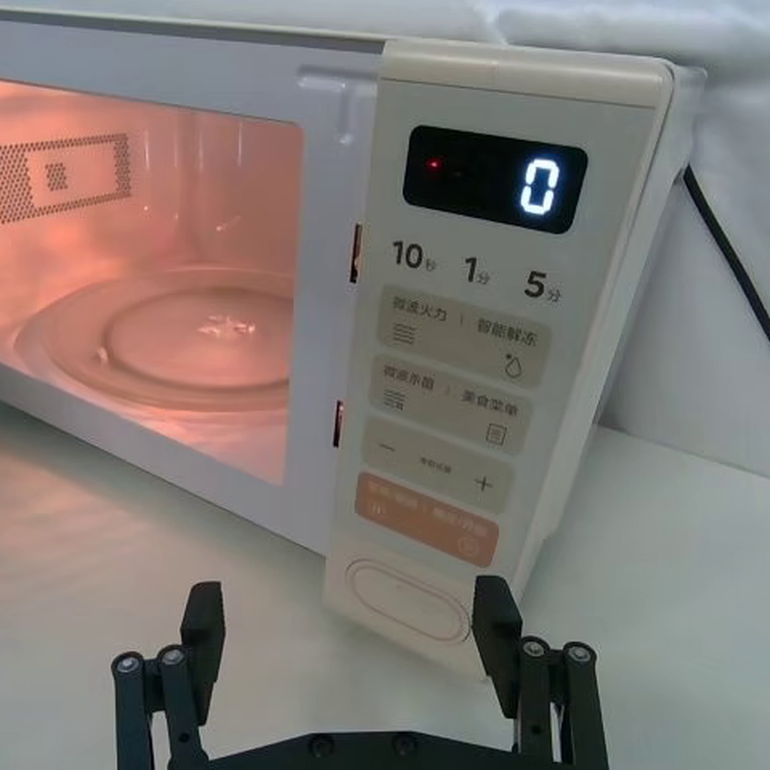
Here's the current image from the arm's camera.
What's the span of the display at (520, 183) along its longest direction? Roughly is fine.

~2 in

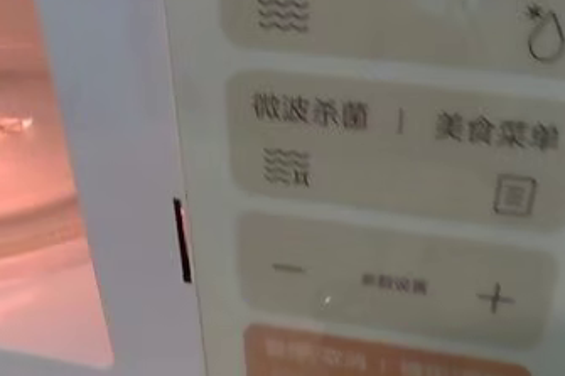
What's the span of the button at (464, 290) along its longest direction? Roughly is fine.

~2 in

